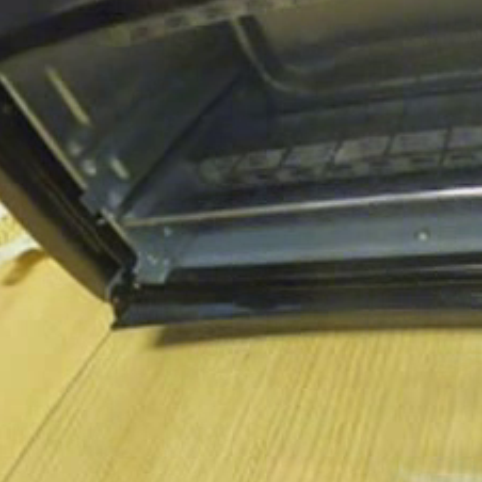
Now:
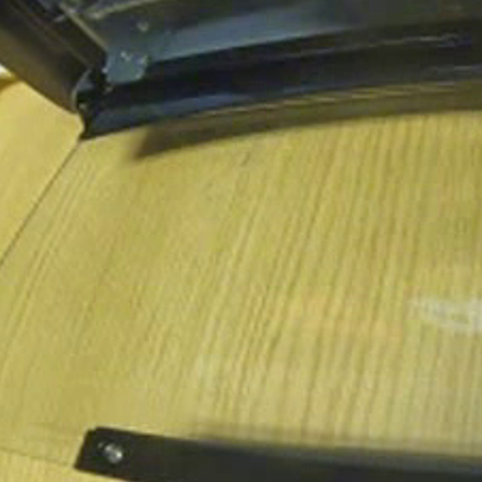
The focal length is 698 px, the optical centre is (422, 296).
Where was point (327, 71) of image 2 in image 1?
[316, 289]
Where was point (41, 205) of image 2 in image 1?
[78, 378]
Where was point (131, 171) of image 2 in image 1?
[150, 357]
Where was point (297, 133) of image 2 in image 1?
[290, 337]
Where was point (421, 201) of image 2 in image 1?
[382, 399]
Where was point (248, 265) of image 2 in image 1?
[241, 440]
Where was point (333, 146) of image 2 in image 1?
[318, 350]
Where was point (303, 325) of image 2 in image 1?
out of view
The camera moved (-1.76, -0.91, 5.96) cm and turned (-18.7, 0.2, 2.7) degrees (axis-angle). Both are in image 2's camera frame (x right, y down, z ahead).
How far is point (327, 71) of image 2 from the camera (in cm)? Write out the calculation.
Match in image 1: (316, 289)
Lens distortion: too large to triangulate
Depth ~ 24.1 cm
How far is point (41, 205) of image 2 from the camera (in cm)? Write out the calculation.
Match in image 1: (78, 378)
Lens distortion: too large to triangulate
Depth ~ 29.5 cm
